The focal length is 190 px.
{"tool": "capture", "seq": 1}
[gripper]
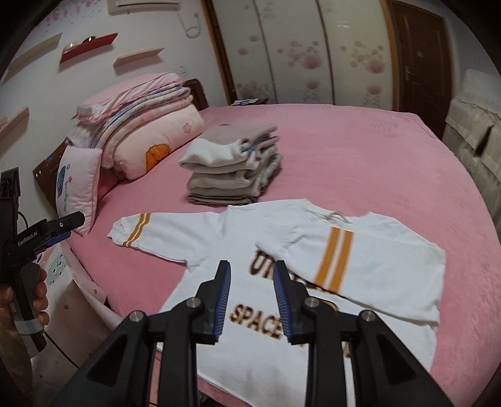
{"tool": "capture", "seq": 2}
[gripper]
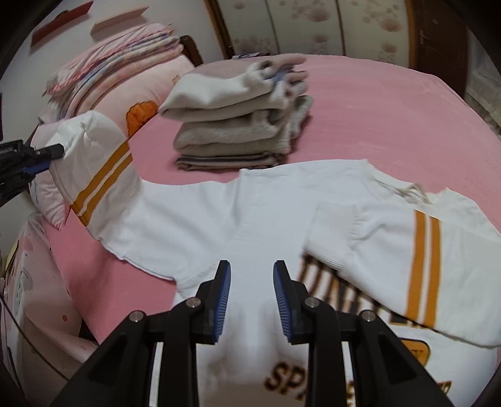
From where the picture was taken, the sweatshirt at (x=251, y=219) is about ten inches away.
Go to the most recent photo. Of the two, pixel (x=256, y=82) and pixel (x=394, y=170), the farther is pixel (x=394, y=170).
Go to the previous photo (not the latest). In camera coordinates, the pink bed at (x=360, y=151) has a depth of twenty-four inches.
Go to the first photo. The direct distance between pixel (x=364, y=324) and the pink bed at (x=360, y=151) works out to twenty-nine inches.
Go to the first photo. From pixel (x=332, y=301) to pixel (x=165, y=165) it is thirty-six inches.
